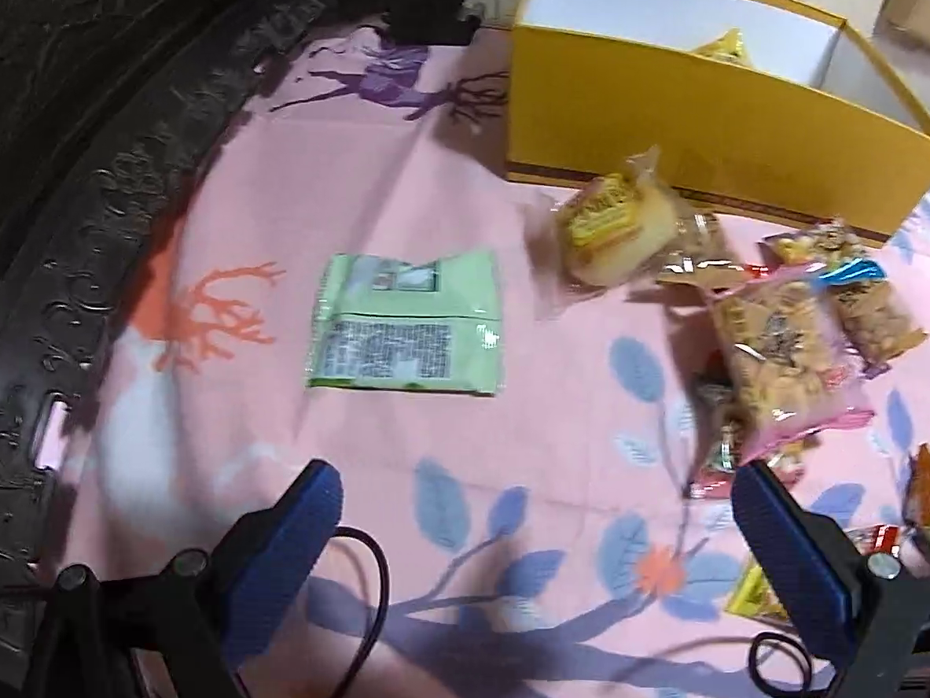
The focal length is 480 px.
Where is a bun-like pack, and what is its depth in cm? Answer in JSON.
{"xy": [614, 234], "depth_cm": 26.1}
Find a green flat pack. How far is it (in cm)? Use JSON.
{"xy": [406, 321], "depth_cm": 25.3}
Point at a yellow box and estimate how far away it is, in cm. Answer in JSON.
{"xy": [700, 132], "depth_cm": 27.7}
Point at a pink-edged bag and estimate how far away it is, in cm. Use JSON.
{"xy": [779, 360], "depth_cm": 21.9}
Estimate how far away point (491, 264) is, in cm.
28.0
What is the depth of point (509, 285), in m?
0.29
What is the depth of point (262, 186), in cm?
32.1
